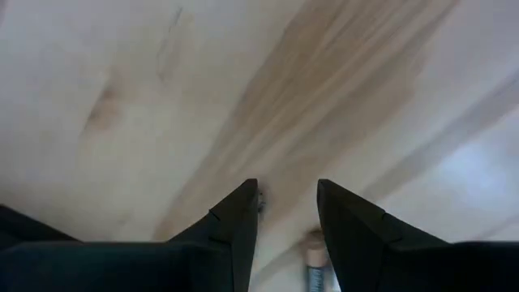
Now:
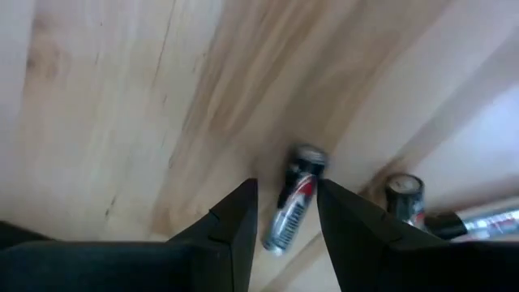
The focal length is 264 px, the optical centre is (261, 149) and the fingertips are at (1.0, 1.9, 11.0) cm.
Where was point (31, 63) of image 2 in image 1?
[93, 115]
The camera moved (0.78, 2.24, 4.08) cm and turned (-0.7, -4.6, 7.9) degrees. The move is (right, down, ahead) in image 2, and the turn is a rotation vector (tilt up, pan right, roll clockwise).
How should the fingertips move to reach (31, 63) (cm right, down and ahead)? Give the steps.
Same point in image 1: (93, 115)
Lens distortion: small
Without the rotation = (93, 115) rotated by (0.7, 4.6, -7.9) degrees = (118, 134)
Disparity in x = 118 − 31 = 87 px
Pixels from centre = 118 − 261 = -143 px
Depth = (focal length × move right − pixels from centre × move ahead) / disparity = (264 × 0.78 − (-143) × 4.08) / 87 = (205.92 − (-583.44)) / 87 = 789.36 / 87 = 9.1 cm
Right of the camera = (x − centre x) × depth / focal length = (31 − 261) × 9.1 / 264 = -7.9 cm
Down from the camera = (y − centre y) × depth / focal length = (63 − 149) × 9.1 / 264 = -3.0 cm
Offset = (right, down, depth) − fingertips = (-7.9, -3.0, 9.1) − (1.0, 1.9, 11.0) = (-8.9, -4.9, -1.9) cm
Between the fingers? no
